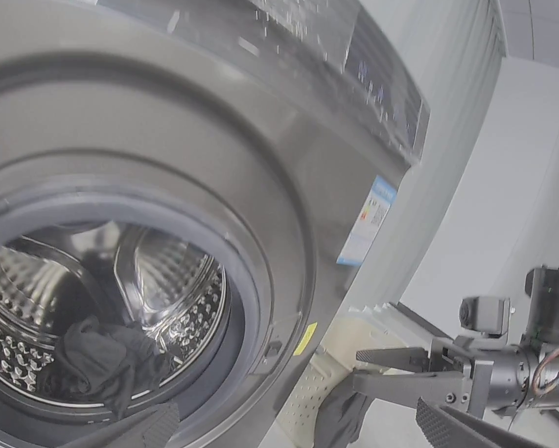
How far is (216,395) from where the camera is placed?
10.70 inches

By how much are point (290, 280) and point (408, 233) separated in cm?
171.3

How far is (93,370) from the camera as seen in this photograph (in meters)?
0.256

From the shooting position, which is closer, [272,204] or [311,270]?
[272,204]

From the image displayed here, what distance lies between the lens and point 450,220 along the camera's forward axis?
197.4 cm

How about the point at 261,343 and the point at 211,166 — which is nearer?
the point at 211,166

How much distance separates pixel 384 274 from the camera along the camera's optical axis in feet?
5.828

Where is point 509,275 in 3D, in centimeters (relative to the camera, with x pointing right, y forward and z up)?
(184.7, 155.2, -31.9)

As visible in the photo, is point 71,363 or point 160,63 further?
point 71,363

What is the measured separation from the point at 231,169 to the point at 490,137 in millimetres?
2549

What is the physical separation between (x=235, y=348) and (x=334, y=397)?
37.2 centimetres

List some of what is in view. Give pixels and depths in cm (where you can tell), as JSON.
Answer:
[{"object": "drum", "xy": [106, 294]}, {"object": "dark garment", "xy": [335, 420], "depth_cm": 47.0}]

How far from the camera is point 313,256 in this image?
27.6cm

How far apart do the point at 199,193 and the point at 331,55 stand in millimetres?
142

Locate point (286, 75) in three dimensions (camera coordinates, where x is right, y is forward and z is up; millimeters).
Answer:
(4, 172, 105)

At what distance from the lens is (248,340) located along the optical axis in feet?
0.873

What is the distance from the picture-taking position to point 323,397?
537mm

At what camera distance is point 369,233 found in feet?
1.061
